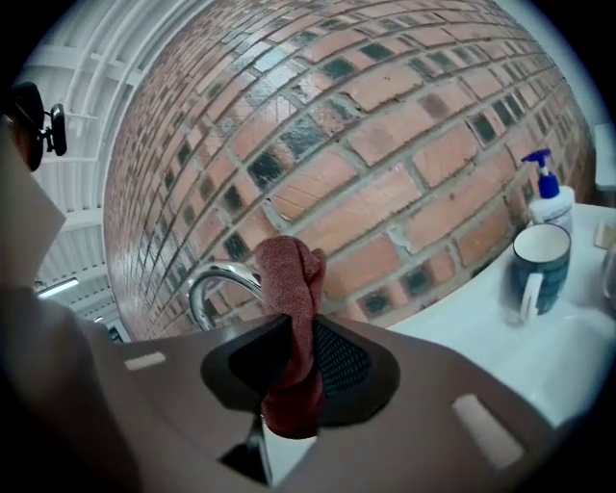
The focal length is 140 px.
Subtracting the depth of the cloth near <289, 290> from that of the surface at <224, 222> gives 118 millimeters.
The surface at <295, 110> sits 158 millimeters from the camera.
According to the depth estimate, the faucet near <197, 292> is 147 millimeters from the camera.
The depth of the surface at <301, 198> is 183 millimeters.
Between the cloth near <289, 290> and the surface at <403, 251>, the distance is 148 millimeters.
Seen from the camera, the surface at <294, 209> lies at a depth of 188 millimeters.
